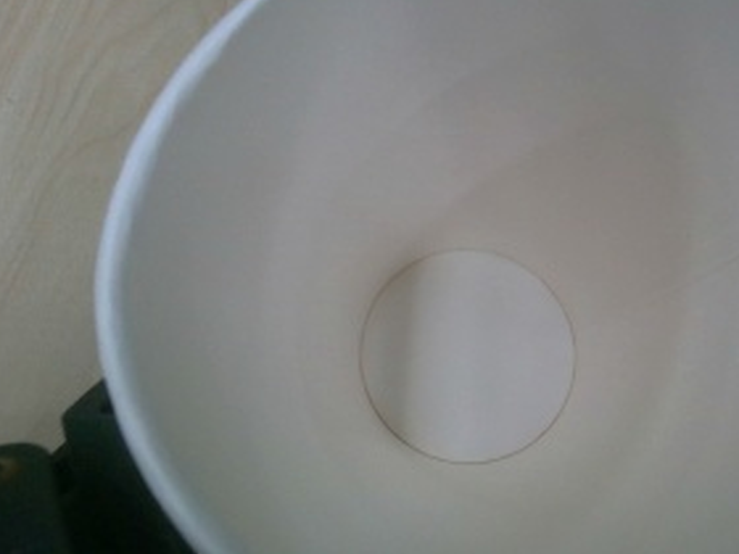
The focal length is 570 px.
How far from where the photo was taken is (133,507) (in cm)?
6.7

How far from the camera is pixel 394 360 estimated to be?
14.8 centimetres

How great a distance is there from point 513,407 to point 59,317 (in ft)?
0.429

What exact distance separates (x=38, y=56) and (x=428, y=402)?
170 millimetres

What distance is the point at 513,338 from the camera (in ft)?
0.481

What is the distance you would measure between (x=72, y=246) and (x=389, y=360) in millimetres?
103

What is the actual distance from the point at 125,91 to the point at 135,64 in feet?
0.033

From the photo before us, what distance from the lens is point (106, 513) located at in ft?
0.220

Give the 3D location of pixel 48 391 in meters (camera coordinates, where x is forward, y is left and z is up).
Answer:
(0.170, 0.088, -0.032)

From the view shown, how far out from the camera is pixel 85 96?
19.6cm

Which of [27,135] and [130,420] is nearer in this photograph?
[130,420]

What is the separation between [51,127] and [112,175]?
0.026 m

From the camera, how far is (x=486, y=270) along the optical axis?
0.151 m

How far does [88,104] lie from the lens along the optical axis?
0.195 metres

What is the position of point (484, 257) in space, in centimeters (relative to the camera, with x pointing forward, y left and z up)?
(15.0, -3.1, 0.5)

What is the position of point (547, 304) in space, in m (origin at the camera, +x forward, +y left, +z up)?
(0.147, -0.047, -0.007)

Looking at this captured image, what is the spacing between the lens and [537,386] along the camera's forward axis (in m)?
0.143

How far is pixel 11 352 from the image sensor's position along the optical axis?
0.571 feet

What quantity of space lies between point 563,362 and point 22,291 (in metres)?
0.155
